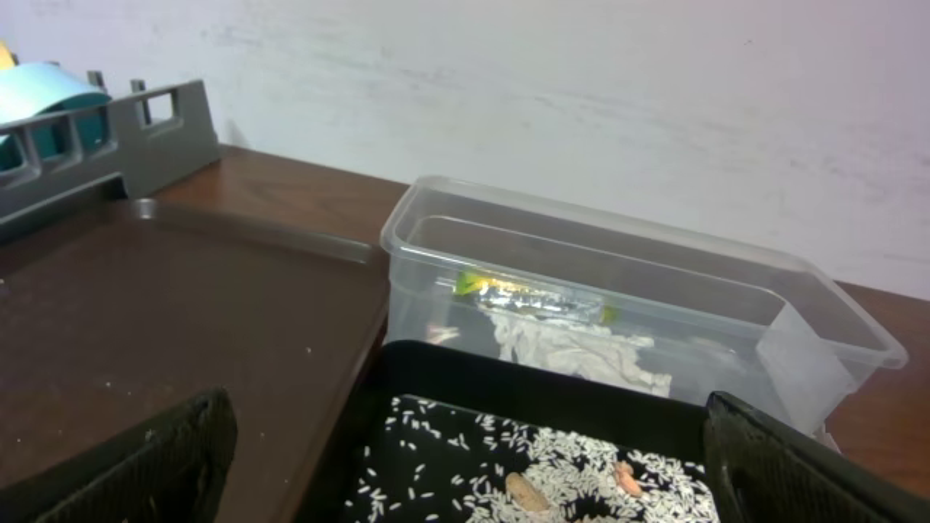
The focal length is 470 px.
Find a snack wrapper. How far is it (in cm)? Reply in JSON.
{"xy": [531, 295], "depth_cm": 28.8}
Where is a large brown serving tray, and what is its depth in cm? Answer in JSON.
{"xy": [173, 320], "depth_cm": 33.8}
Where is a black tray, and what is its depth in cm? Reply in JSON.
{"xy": [435, 369], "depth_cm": 30.9}
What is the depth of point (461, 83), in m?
0.550
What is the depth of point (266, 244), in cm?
44.2
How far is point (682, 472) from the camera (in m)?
0.296
